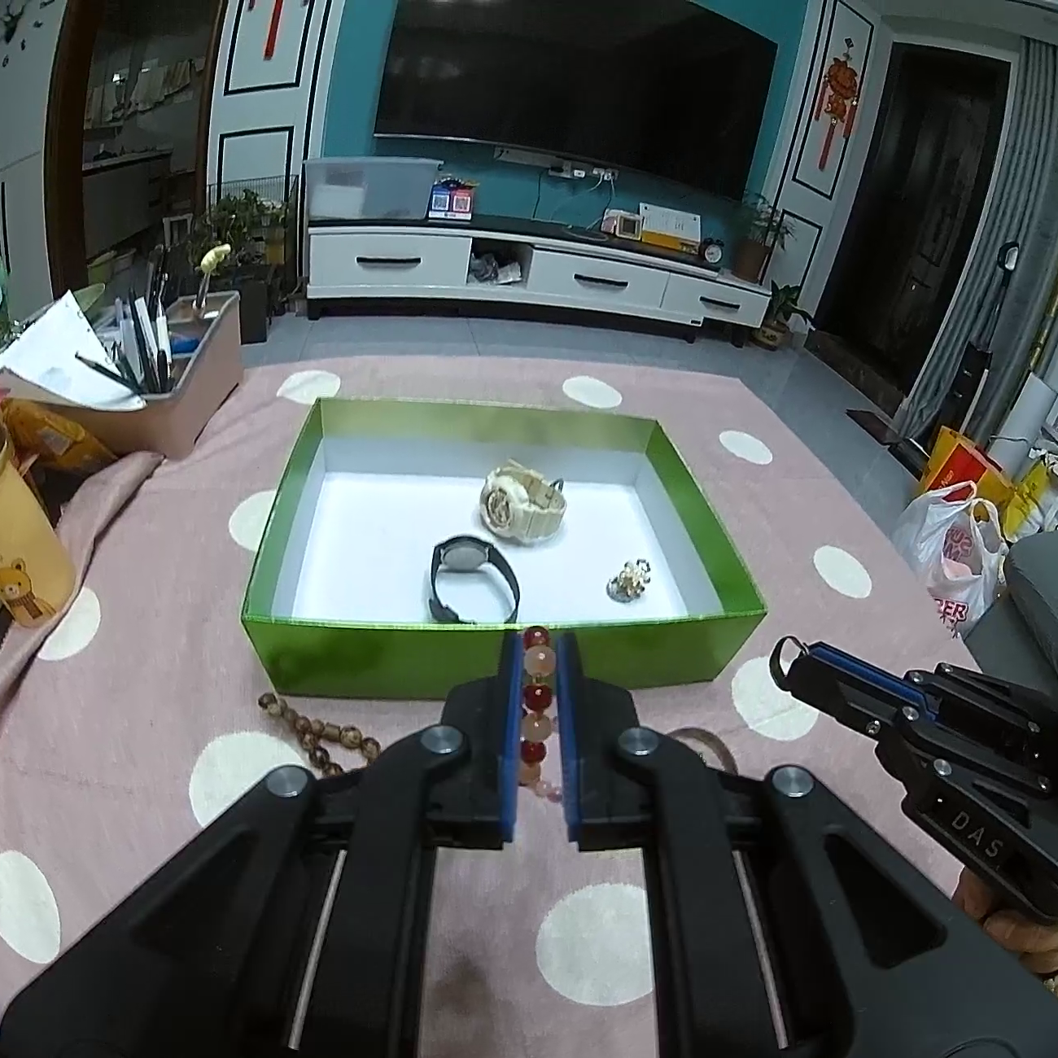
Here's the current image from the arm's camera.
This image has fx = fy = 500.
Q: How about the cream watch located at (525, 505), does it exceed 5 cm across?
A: yep
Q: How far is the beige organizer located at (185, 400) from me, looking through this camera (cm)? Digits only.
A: 35.5
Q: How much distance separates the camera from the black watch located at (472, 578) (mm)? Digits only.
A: 336
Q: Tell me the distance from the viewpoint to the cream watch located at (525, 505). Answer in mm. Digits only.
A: 347
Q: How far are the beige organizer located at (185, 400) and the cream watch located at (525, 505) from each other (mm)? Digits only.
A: 317
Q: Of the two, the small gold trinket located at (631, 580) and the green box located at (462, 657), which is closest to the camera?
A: green box
